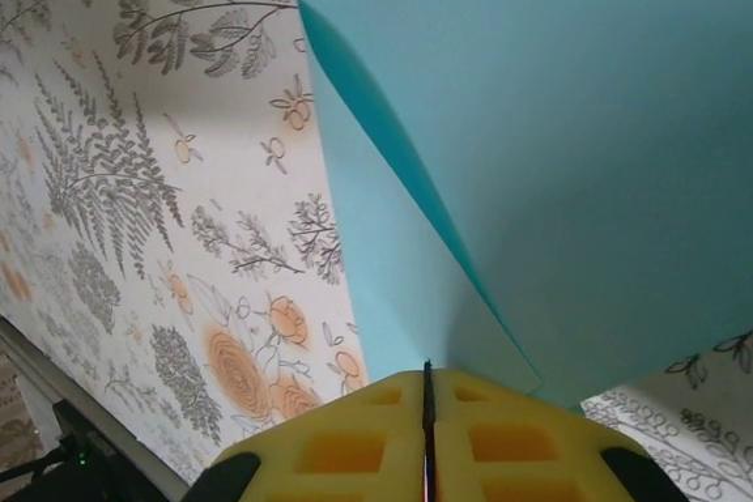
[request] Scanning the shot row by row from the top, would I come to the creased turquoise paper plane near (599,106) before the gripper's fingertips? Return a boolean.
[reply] True
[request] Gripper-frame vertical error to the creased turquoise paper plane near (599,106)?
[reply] 2.0 in up
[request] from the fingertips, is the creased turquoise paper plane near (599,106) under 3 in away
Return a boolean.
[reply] True
